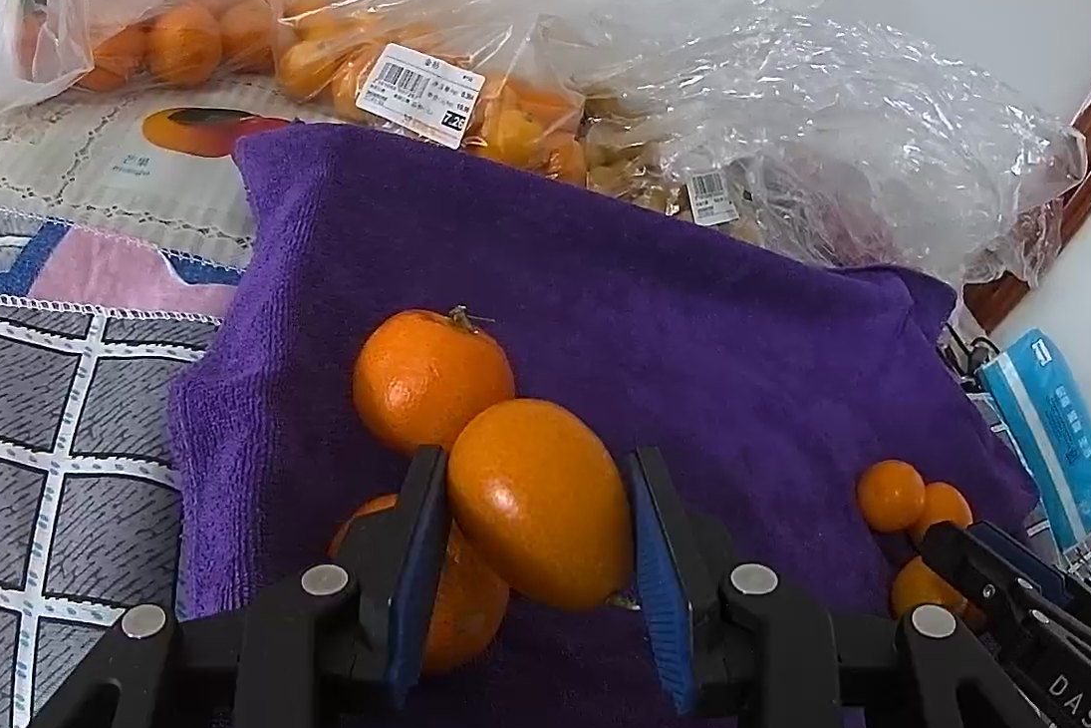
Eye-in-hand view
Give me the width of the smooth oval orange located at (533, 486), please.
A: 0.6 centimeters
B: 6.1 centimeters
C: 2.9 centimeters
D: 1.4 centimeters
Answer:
C
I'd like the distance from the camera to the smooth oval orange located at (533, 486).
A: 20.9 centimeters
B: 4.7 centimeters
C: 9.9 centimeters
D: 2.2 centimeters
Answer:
C
